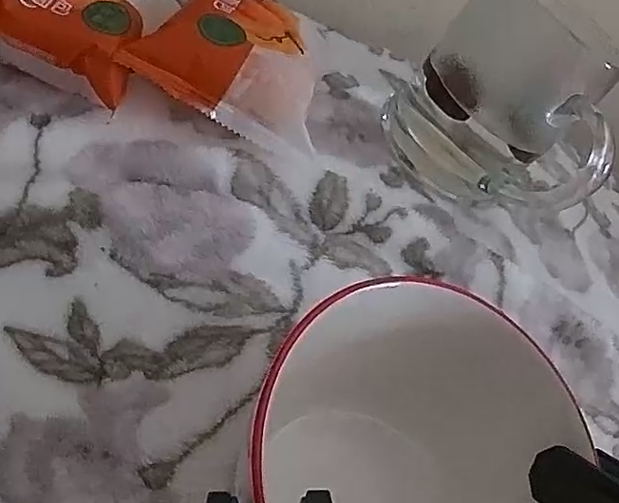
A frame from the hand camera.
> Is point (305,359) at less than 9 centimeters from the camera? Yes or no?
No
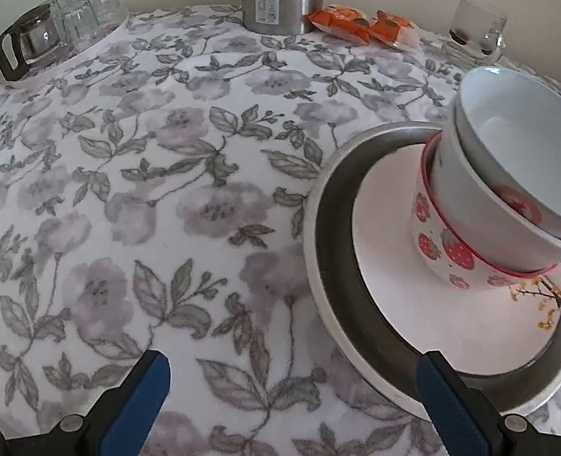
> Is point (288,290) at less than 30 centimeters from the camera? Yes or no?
Yes
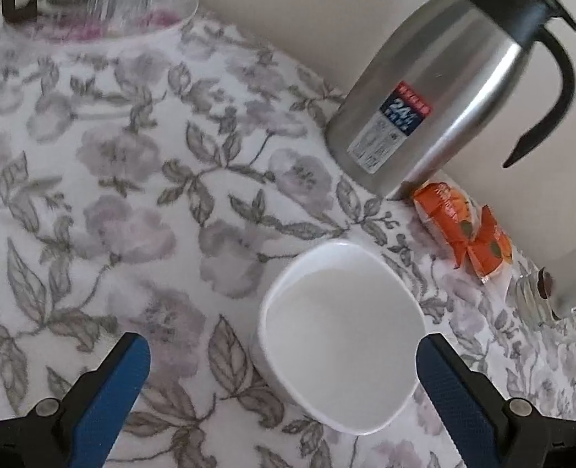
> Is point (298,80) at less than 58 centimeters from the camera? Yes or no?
Yes
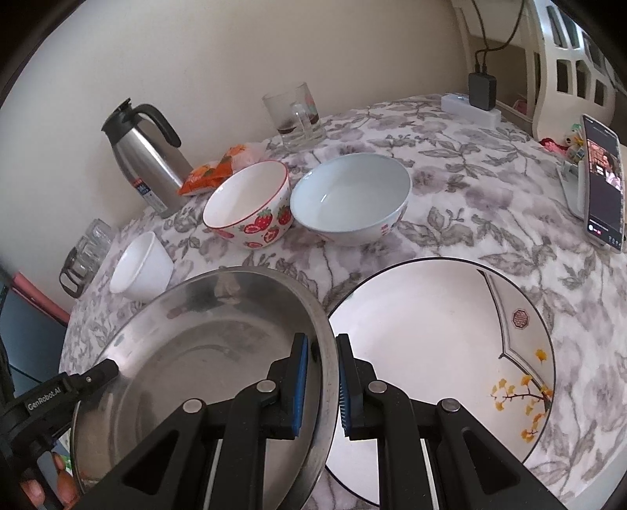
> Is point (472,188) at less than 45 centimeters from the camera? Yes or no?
Yes
